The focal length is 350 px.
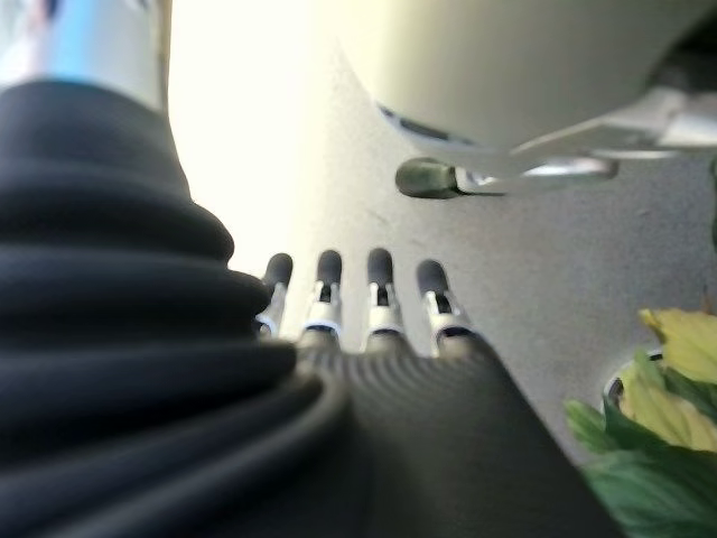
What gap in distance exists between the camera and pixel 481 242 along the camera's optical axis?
584 millimetres

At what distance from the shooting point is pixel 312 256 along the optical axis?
25.20 inches

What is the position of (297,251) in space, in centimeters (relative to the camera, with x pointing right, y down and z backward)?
(-6.6, 0.8, -64.3)

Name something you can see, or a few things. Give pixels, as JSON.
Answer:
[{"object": "green plant", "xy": [655, 414]}]

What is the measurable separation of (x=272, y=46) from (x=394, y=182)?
1.088ft

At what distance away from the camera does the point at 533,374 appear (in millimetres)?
569

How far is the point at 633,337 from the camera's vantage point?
0.538 meters

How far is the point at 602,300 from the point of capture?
1.794 ft

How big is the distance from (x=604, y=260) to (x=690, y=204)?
13.5 centimetres

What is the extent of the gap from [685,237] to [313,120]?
1.964 feet

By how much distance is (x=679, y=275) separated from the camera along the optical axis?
1.713 feet

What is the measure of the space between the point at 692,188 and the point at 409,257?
409 mm

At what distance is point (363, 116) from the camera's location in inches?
24.39

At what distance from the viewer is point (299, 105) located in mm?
639

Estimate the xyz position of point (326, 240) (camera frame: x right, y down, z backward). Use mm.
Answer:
(-12, -12, -634)
